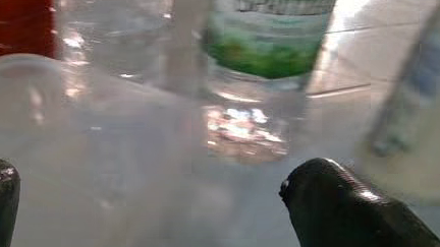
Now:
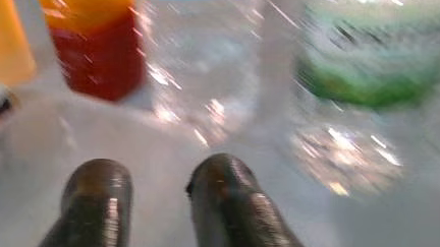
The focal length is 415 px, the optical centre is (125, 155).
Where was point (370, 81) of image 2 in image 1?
[264, 50]
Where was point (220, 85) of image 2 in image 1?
[131, 52]
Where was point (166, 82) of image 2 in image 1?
[78, 45]
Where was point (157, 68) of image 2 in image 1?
[70, 30]
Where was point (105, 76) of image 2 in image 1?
[14, 43]
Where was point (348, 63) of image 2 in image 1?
[248, 30]
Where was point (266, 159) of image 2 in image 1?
[167, 133]
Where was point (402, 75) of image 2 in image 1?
[291, 44]
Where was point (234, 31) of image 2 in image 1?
out of view
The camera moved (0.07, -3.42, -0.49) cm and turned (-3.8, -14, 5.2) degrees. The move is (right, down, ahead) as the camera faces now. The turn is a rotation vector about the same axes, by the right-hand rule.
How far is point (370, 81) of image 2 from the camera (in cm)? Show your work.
Match in image 1: (264, 50)
Lens distortion: small
Without the rotation = (264, 50) rotated by (3.8, 14, -5.2) degrees = (381, -14)
Shift in y = -14 − 81 = -95 px
Pixels from centre = -14 − 155 = -169 px
Depth = (focal length × move down − pixels from centre × move ahead) ÷ shift = (415 × (-3.42) − (-169) × (-0.49)) ÷ (-95) = (-1419.3 − 82.81) ÷ (-95) = -1502.11 ÷ (-95) = 15.8 cm
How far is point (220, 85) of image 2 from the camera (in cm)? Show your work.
Match in image 1: (131, 52)
Lens distortion: small
Without the rotation = (131, 52) rotated by (3.8, 14, -5.2) degrees = (225, 13)
Shift in y = 13 − 85 = -72 px
Pixels from centre = 13 − 155 = -142 px
Depth = (focal length × move down − pixels from centre × move ahead) ÷ shift = (415 × (-3.42) − (-142) × (-0.49)) ÷ (-72) = (-1419.3 − 69.58) ÷ (-72) = -1488.88 ÷ (-72) = 20.7 cm
